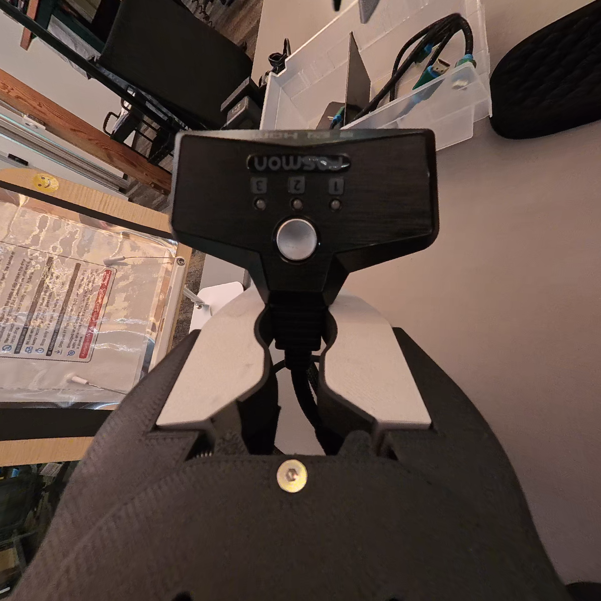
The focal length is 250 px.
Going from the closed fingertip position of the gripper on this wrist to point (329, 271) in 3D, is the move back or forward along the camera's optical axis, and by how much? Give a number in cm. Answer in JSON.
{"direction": "back", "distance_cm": 5.3}

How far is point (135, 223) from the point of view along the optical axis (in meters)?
0.370

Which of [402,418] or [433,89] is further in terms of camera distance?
[433,89]

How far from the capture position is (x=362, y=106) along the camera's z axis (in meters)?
0.382

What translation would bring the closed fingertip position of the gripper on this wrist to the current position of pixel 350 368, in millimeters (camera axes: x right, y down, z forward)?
(16, 29, -66)

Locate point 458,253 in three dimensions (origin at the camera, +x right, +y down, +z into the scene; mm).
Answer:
(177, -53, 283)

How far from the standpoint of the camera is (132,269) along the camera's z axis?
14.03 inches

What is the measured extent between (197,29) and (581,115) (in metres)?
1.168

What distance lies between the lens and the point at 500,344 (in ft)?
0.793

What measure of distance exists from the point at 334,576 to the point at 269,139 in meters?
0.107

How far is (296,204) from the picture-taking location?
8.7cm

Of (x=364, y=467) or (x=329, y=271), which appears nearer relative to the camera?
(x=364, y=467)

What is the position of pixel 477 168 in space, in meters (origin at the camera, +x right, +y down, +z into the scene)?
(0.206, -0.154, 0.294)

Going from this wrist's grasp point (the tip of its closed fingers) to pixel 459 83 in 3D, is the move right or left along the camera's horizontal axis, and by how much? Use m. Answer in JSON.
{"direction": "right", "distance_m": 0.152}

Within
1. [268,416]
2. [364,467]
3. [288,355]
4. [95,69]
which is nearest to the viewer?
[364,467]

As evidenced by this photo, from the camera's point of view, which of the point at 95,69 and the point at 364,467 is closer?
the point at 364,467

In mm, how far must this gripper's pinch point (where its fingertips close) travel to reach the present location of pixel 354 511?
110

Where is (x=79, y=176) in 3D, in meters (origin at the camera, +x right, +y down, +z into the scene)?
(-2.826, -1.580, 3.218)

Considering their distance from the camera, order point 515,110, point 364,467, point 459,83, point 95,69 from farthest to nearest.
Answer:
point 95,69, point 515,110, point 459,83, point 364,467

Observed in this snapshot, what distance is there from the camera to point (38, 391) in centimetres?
28.9

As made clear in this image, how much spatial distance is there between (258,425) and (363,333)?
47 mm

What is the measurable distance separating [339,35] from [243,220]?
0.471m

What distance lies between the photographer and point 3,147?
8.947 ft

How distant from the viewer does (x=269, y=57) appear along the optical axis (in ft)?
2.010

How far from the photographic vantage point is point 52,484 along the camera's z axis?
2.478 metres

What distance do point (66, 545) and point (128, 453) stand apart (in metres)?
0.015

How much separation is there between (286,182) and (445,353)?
0.848ft
